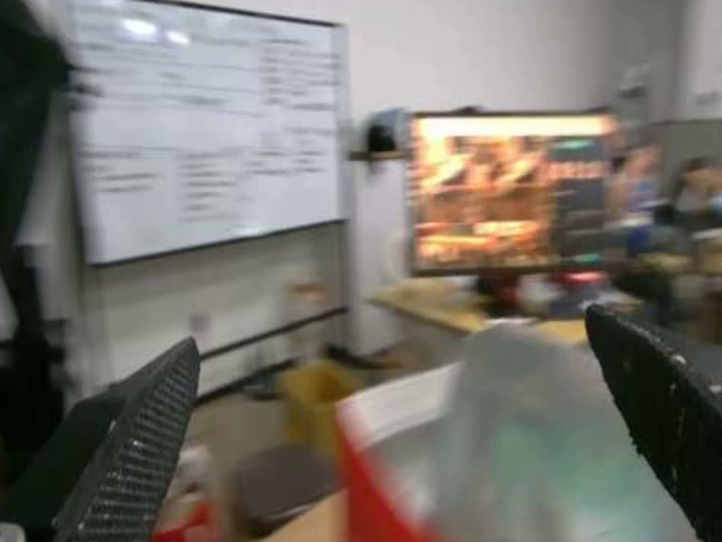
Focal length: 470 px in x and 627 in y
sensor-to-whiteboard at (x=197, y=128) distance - 2.25 m.
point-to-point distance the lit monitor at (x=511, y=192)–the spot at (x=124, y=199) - 1.64 m.
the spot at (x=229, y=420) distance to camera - 2.56 m.
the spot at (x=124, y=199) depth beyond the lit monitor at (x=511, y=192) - 0.71 m.
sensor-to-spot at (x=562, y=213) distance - 1.36 m.
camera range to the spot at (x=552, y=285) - 1.39 m.
